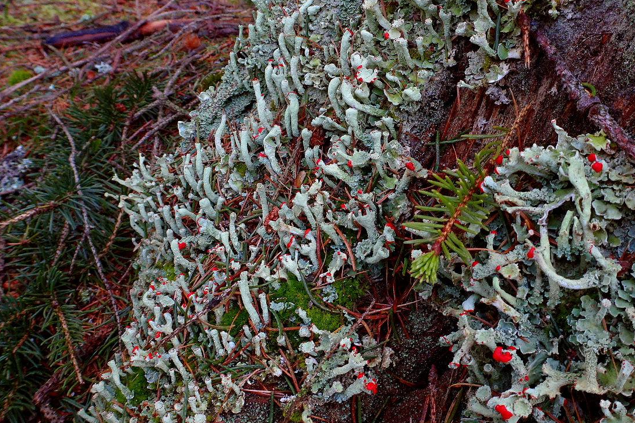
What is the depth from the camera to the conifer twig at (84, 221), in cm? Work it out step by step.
Opposite edges: (56, 115), (120, 337)
Real size parallel to the image plane: about 13.4 cm
Size in pixels = sqrt((120 - 56)^2 + (337 - 115)^2) = 231 px
Focal length: about 650 px
Distance = focal length * real size / size in pixels = 650 * 13.4 / 231 = 37.7 cm
